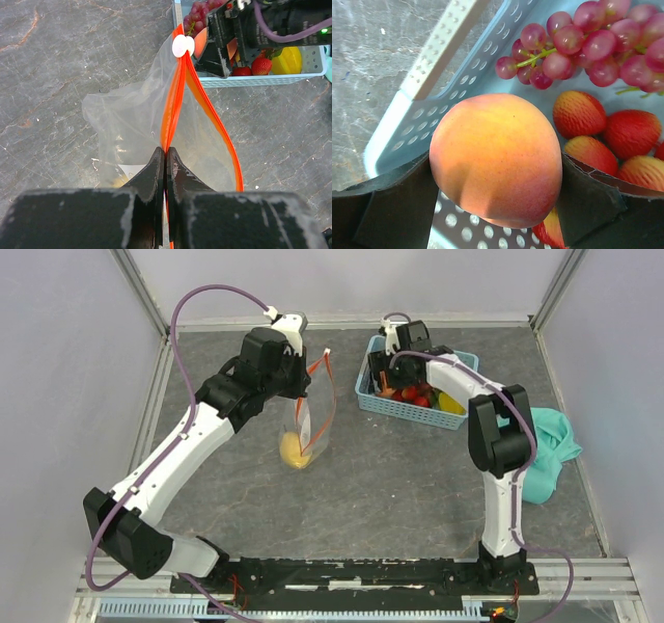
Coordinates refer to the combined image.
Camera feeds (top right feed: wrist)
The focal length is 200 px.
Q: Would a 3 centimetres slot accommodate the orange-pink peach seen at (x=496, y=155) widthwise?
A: no
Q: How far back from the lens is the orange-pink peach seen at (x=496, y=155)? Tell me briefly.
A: 9.2 centimetres, roughly.
